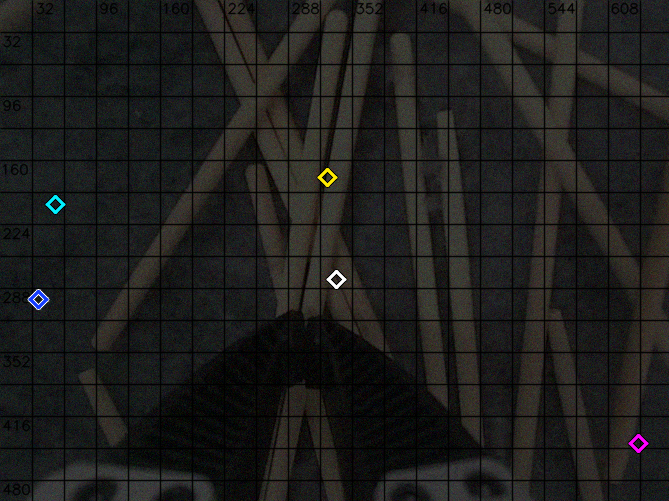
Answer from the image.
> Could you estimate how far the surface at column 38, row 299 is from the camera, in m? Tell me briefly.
Approximately 0.135 m.
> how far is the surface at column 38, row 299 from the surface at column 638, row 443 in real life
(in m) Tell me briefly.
Somewhere around 0.180 m.
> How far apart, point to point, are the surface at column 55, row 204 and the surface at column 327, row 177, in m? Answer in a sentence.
They're about 0.077 m apart.
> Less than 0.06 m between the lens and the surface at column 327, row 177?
no
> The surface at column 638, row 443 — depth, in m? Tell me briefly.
Close to 0.140 m.
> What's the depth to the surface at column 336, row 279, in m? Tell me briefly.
0.131 m.
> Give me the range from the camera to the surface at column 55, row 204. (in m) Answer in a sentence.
I'd say 0.133 m.
